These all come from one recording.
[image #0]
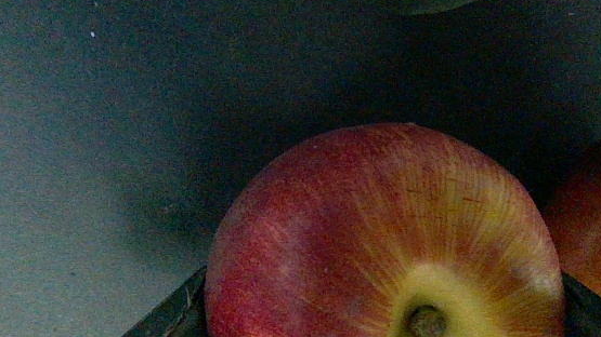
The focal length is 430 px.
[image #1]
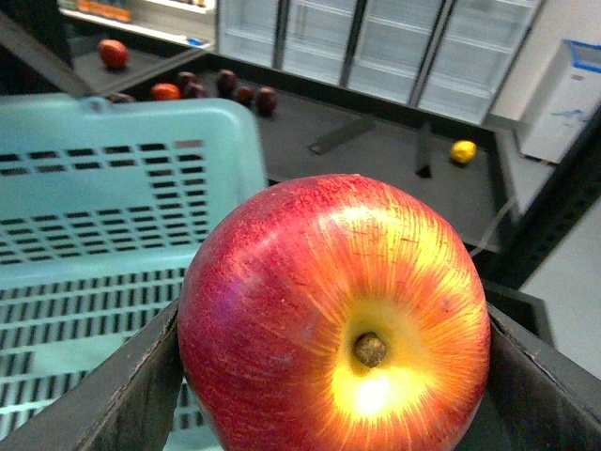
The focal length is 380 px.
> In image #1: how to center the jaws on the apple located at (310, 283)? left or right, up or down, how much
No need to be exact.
left 6 mm, up 26 mm
